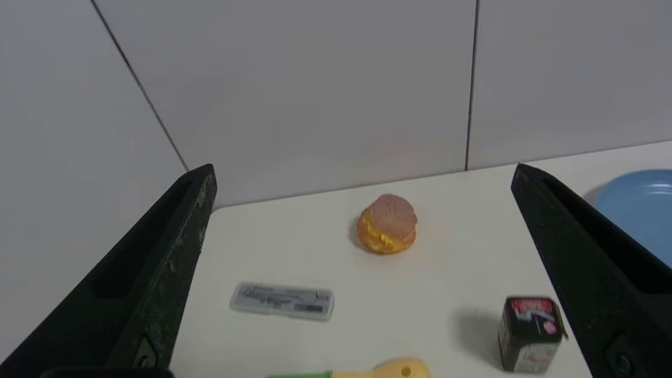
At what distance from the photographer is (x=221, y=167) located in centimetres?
59.1

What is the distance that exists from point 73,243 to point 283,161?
279mm

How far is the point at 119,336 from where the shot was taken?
6.6 cm

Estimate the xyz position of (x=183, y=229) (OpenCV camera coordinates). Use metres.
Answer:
(-0.036, 0.009, 0.095)

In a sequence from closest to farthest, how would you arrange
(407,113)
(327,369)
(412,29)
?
(327,369), (412,29), (407,113)

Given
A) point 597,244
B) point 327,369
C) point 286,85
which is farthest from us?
point 286,85

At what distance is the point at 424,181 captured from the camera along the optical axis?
607mm

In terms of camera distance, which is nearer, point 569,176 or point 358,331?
point 358,331

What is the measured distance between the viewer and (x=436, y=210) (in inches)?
22.18

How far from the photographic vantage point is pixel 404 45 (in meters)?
0.473

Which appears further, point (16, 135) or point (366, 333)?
point (366, 333)

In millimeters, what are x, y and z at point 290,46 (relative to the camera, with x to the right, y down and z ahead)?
(-53, -165, 468)

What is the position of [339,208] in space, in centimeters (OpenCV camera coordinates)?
(0.5, 2.8, 59.7)

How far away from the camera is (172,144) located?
1.840 ft

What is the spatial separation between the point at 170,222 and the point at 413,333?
1.309 feet

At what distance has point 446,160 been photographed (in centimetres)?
60.0

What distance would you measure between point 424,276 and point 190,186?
1.385ft

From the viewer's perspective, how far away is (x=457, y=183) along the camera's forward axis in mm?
597

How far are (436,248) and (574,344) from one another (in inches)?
6.95

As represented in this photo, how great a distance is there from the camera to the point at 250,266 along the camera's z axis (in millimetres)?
549

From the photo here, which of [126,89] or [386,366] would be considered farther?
[126,89]

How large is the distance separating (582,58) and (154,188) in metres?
0.566

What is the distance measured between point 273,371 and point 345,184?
287mm
